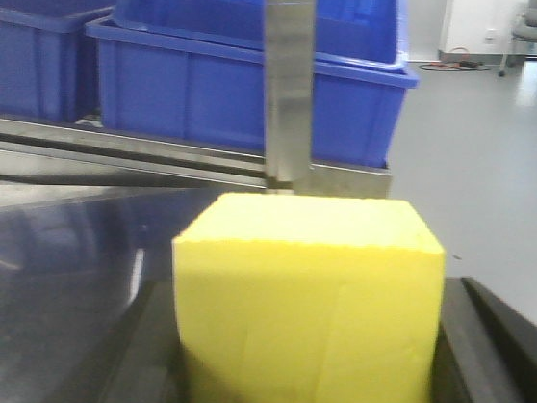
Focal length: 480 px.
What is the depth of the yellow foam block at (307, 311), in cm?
8.7
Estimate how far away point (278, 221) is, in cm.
9.2
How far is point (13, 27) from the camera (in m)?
0.65
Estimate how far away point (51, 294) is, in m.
0.45
